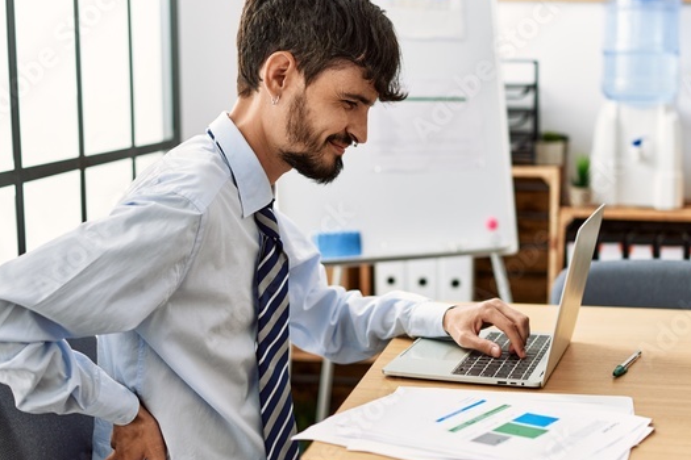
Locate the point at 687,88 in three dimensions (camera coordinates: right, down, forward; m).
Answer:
(1.04, -0.43, 3.49)

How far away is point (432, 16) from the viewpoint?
2944 mm

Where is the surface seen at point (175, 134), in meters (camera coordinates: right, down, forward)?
(-0.49, -0.28, 3.38)

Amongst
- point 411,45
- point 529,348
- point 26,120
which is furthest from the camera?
point 411,45

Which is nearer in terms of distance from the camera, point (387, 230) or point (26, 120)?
point (26, 120)

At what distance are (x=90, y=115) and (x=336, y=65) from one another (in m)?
1.23

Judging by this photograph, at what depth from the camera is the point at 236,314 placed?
1.59m

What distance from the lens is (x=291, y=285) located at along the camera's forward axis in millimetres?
1897

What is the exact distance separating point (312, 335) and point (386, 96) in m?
0.44

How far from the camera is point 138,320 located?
4.75 ft

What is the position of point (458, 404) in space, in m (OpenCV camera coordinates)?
(0.15, 0.23, 1.51)

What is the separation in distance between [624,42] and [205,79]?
1260 mm

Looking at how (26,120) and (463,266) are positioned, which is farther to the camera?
(463,266)

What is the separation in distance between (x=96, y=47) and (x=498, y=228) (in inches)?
43.5

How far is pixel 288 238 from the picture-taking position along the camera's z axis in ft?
6.15

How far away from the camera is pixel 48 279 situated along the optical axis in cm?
137

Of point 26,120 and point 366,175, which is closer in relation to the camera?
point 26,120

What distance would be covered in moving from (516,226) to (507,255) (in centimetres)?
30

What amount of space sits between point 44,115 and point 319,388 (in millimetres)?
1389

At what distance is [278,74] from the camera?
163 centimetres

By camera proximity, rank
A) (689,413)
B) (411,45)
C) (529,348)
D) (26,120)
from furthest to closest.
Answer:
(411,45) → (26,120) → (529,348) → (689,413)

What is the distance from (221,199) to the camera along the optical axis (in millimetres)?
1563

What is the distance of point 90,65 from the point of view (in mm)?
2715
